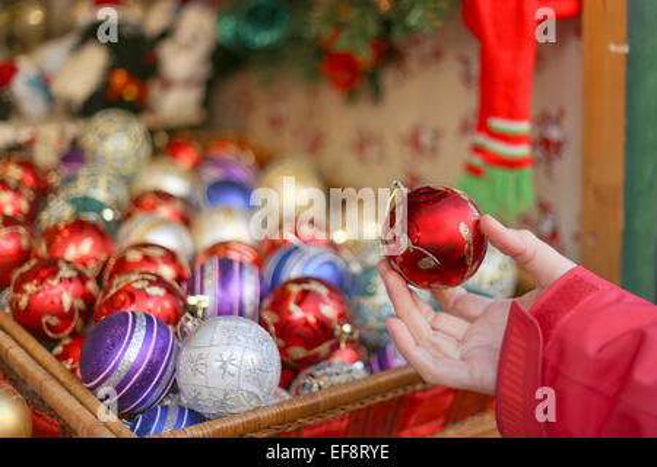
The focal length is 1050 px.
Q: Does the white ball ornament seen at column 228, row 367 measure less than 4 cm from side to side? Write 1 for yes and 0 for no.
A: 0
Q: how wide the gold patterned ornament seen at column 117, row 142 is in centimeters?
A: Approximately 7.0 cm.
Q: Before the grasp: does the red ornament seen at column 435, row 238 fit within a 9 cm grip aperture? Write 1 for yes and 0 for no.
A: 1
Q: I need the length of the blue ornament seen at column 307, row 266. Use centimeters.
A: Approximately 7.5 cm.
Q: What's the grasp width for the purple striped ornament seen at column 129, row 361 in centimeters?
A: Approximately 7.4 cm.
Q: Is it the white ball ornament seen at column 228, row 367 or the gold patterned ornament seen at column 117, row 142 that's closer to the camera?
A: The white ball ornament.
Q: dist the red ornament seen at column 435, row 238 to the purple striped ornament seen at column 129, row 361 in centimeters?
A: Approximately 24.3 cm.
